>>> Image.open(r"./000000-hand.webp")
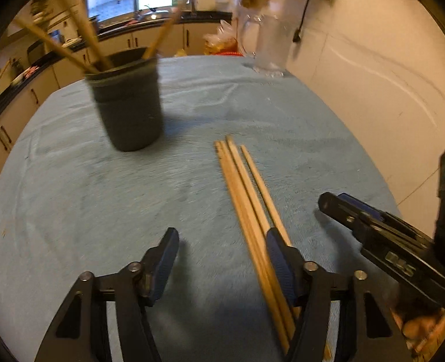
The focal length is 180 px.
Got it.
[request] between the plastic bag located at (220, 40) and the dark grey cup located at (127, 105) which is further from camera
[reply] the plastic bag
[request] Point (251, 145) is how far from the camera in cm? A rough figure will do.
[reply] about 21 cm
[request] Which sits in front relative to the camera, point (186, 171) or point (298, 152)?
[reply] point (186, 171)
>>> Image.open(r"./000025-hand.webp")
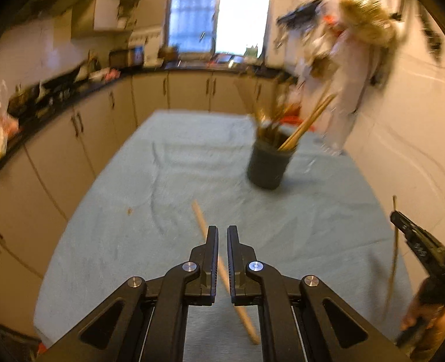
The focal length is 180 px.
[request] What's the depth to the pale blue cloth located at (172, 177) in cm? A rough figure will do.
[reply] about 34 cm
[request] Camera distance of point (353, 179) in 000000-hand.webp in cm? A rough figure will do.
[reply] about 19 cm
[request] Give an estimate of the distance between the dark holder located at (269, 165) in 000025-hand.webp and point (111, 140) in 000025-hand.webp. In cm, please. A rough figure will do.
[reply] about 134 cm
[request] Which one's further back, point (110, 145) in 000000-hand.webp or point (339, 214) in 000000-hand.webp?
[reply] point (110, 145) in 000000-hand.webp
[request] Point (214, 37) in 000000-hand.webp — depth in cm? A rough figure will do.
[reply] about 86 cm
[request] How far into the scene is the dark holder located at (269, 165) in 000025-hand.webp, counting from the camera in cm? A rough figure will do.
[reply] about 31 cm
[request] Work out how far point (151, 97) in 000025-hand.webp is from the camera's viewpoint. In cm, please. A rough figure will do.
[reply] about 139 cm
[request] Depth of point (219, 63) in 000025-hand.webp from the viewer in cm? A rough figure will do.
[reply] about 136 cm
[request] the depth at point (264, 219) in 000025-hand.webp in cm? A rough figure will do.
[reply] about 29 cm
